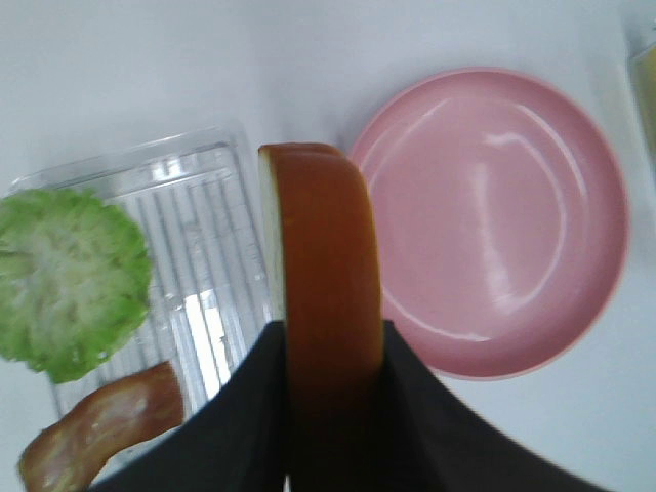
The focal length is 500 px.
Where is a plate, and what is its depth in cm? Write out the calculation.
Pixel: (493, 178)
Edges: (466, 69), (528, 369)
Apparent size = sqrt((528 - 466)**2 + (369 - 69)**2) = 306 px
Real size ~ 20.9 cm
Depth = focal length * real size / apparent size = 500 * 20.9 / 306 = 34.2 cm
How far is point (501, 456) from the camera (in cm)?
6.6
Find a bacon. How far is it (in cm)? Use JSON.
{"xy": [130, 410], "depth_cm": 33.4}
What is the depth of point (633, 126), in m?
0.391
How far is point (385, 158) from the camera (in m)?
0.361
